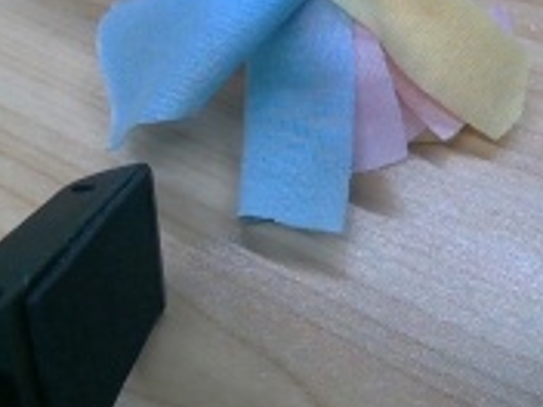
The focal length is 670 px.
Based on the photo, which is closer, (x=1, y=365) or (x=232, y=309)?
(x=1, y=365)

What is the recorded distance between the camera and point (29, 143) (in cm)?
12.1

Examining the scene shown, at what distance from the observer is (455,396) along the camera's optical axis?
3.68 inches

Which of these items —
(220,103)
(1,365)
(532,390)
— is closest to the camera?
(1,365)

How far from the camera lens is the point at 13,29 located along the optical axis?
0.435ft

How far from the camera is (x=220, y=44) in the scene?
0.094 meters

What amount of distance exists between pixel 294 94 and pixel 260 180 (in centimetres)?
1.4

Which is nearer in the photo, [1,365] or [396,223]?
[1,365]

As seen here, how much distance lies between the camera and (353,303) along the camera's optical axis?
0.332 ft

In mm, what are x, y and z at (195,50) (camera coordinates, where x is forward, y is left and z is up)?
(95, 10, 21)

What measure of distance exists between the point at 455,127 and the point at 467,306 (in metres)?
0.029

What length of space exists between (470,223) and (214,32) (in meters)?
0.049

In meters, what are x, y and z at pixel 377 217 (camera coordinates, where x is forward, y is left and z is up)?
(0.107, -0.017, -0.002)

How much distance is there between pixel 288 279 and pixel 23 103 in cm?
5.8

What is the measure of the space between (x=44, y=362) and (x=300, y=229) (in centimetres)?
5.3

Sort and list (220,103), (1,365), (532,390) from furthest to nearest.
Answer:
(220,103) > (532,390) > (1,365)

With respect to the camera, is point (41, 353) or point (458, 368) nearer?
point (41, 353)

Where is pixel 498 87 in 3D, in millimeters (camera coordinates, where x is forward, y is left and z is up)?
(106, -38, 19)

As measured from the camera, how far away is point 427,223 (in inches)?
4.14

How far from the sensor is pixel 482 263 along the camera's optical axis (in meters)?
0.101

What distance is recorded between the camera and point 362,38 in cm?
9.8

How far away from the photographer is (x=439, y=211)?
106 millimetres
